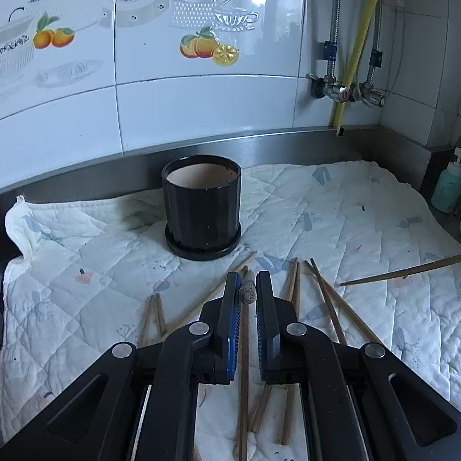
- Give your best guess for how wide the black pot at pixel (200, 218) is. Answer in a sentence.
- My estimate is 0.096 metres.
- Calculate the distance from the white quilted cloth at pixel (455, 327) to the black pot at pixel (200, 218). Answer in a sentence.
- That's roughly 0.380 metres.
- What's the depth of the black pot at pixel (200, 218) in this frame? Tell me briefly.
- About 0.309 metres.
